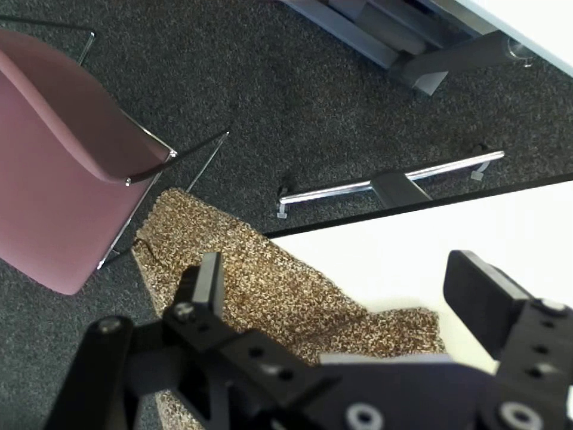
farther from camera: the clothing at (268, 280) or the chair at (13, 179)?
The chair
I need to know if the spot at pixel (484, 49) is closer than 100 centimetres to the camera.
Yes
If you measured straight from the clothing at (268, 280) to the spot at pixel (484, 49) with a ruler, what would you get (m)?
0.391 metres
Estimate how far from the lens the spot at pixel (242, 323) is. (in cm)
50.3 centimetres
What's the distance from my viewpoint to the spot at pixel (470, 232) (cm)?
48.2 centimetres
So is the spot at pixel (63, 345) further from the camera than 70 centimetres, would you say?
Yes
